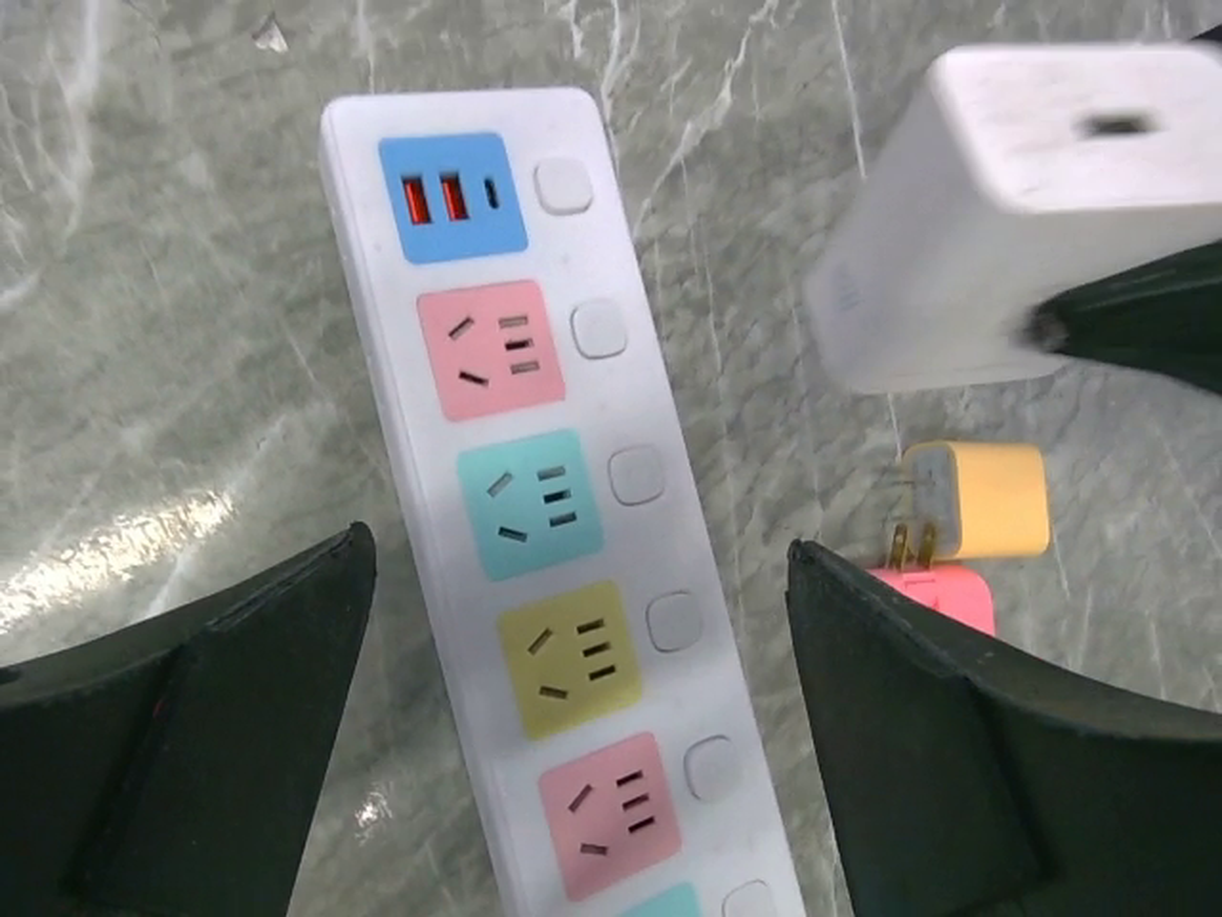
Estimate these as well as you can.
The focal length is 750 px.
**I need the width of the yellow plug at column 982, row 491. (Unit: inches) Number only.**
1.9

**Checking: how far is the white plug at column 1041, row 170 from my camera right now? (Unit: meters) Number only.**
0.103

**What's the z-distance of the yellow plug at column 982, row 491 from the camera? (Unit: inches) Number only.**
10.2

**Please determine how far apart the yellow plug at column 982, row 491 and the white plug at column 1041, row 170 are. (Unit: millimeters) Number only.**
177

